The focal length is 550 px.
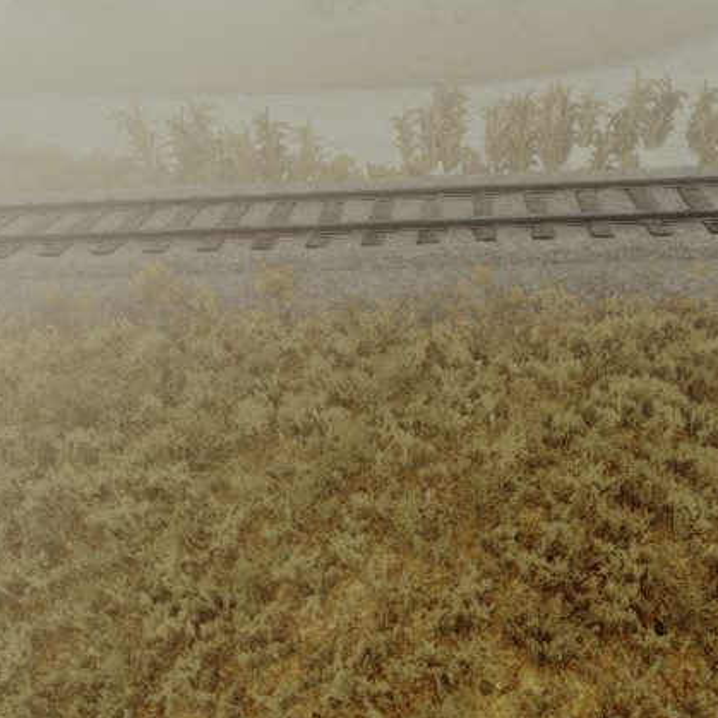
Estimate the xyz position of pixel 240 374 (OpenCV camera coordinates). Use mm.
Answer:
(-1559, 256, 7781)

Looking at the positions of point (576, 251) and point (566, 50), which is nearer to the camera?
point (576, 251)

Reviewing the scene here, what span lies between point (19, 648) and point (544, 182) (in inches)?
418

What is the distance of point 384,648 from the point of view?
179 inches

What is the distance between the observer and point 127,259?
10.7 meters

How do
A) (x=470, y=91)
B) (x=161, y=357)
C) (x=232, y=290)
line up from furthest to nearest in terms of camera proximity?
1. (x=470, y=91)
2. (x=232, y=290)
3. (x=161, y=357)

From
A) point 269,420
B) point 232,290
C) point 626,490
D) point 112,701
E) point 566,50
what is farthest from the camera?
point 566,50

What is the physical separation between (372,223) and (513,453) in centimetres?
566

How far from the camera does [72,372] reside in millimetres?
9116

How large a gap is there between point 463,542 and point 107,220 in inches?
403

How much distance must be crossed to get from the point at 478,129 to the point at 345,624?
16480 millimetres

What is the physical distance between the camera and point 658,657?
161 inches

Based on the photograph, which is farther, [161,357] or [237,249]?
[237,249]

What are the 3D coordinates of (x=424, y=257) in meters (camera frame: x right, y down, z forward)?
(1.16, -1.67, 9.50)

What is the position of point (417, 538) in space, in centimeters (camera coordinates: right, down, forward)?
(57, 175, 510)

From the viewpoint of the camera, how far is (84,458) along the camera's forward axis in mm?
7285

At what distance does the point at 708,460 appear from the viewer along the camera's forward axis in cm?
565

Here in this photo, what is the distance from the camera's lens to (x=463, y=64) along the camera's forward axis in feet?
74.2

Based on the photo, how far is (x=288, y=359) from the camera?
874 centimetres

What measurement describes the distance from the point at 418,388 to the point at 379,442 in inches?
54.2

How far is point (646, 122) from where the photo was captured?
46.0ft

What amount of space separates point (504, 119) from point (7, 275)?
10.7 meters

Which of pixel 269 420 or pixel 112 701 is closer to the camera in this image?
pixel 112 701
